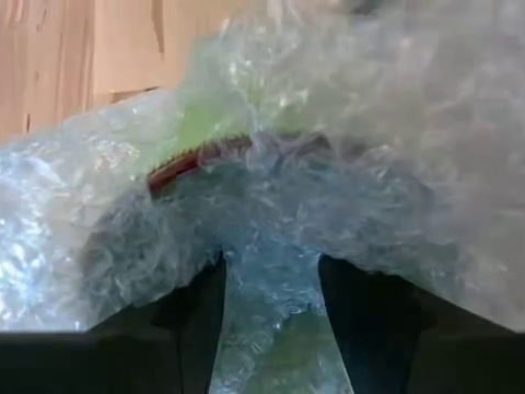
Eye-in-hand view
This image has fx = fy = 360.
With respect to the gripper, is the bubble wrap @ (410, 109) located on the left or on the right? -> Right, no doubt.
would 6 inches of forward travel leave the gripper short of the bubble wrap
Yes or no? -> no
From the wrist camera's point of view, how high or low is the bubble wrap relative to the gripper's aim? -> Should be 1.4 inches up.
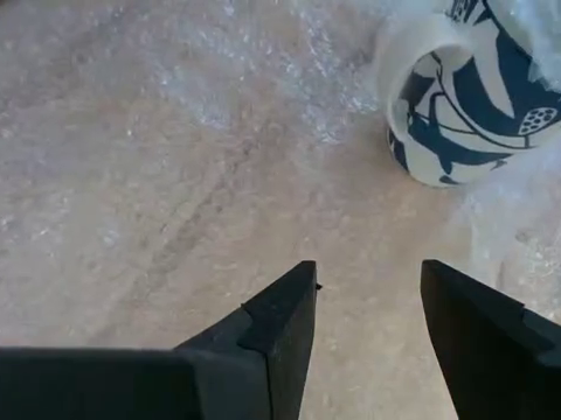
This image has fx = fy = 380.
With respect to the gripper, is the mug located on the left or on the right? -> Right, no doubt.
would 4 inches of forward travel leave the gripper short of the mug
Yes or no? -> no
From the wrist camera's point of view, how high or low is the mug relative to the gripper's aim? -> Should be 1.6 inches up.
